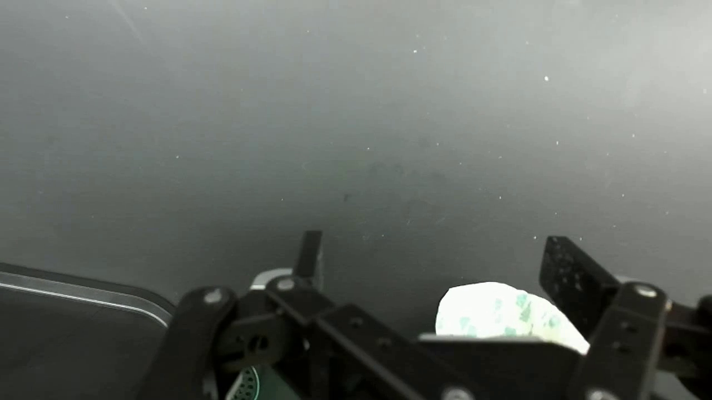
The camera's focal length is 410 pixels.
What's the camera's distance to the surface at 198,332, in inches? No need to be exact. About 4 inches
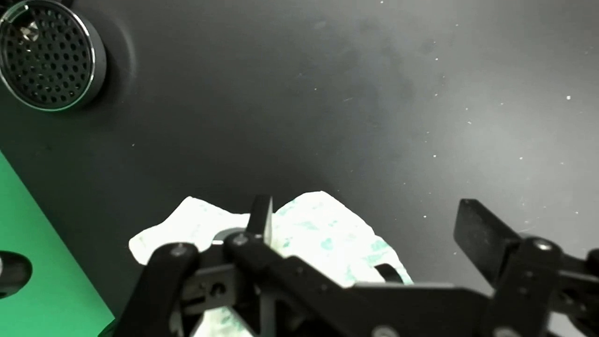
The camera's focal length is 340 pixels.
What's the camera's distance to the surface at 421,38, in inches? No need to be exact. About 11 inches
